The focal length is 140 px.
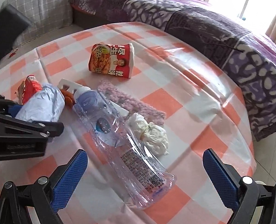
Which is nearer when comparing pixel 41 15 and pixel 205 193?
pixel 205 193

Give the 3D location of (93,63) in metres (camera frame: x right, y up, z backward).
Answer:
(-0.085, 0.091, -0.248)

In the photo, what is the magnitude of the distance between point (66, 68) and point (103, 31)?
202 millimetres

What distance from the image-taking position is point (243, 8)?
1.31 metres

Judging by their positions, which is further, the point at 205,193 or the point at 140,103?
the point at 140,103

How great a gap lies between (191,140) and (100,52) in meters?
0.22

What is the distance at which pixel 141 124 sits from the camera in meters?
0.18

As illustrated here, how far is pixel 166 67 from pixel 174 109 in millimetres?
113

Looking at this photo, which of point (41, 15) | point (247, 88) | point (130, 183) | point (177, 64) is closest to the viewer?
point (130, 183)

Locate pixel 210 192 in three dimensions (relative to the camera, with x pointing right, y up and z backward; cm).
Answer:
(9.8, -11.2, -15.3)

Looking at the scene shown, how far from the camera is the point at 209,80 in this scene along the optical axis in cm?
29.5

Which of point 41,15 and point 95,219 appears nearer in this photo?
point 95,219

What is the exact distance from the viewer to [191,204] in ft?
0.48

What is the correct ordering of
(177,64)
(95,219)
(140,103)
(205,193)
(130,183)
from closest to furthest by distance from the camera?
(130,183), (95,219), (205,193), (140,103), (177,64)

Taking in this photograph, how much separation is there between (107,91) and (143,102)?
0.212 ft

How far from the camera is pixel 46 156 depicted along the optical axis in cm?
16.7

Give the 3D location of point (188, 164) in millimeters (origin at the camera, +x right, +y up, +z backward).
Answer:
(69, -74, -182)

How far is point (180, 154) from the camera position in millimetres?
190

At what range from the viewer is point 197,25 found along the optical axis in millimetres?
391

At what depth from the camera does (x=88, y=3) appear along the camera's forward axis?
74.0 centimetres

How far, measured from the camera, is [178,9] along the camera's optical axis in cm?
44.4

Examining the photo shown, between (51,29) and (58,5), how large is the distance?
23.9 cm

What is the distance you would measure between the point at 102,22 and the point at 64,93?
75.6 centimetres
